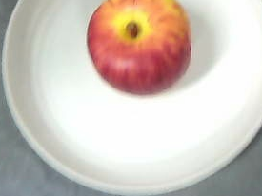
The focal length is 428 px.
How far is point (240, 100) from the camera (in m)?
0.311
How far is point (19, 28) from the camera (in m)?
0.328
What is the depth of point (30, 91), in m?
0.330
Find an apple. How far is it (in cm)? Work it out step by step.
Location: (137, 41)
Edge pixels: (87, 40), (191, 40)
Apparent size = 191 − 87 = 104 px
Actual size ≈ 6.7 cm
Distance = focal length × actual size ÷ apparent size = 428 × 6.7 ÷ 104 = 27.6 cm
